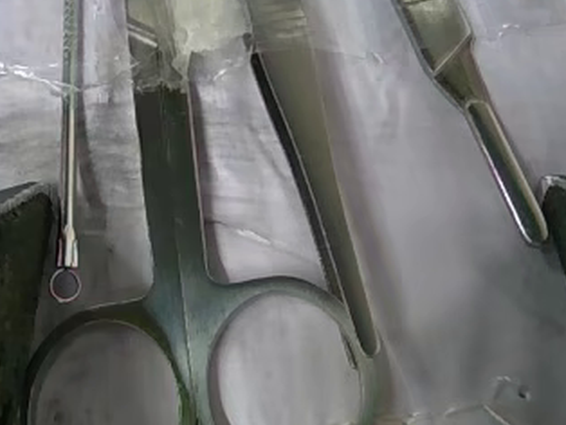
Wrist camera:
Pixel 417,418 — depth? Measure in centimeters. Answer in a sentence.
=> Seen from the camera, pixel 417,418 lies at a depth of 9.4 centimeters.
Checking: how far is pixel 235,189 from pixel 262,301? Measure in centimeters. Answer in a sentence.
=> Pixel 235,189 and pixel 262,301 are 1.7 centimeters apart.
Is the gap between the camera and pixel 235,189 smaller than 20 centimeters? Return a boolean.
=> True
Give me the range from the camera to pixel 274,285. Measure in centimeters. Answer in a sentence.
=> In camera coordinates, pixel 274,285 has a depth of 10.0 centimeters.
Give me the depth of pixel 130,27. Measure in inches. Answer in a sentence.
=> The estimated depth of pixel 130,27 from the camera is 4.5 inches.
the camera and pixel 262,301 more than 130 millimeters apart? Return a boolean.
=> False
